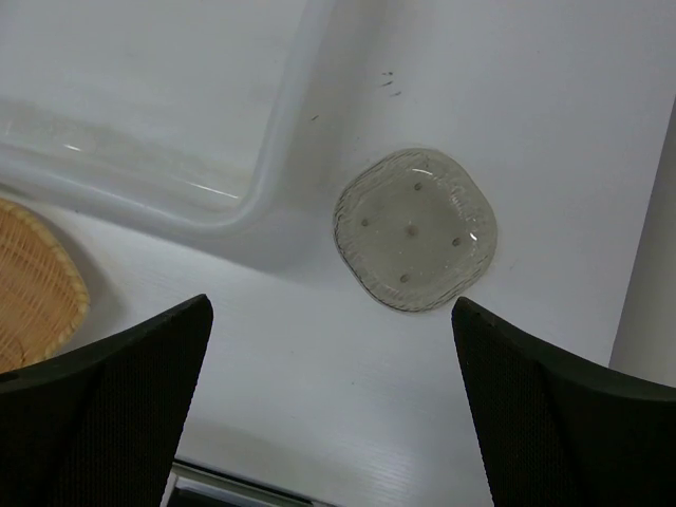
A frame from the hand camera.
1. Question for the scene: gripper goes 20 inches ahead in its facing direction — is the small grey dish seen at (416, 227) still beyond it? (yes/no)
No.
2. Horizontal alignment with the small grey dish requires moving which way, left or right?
Right.
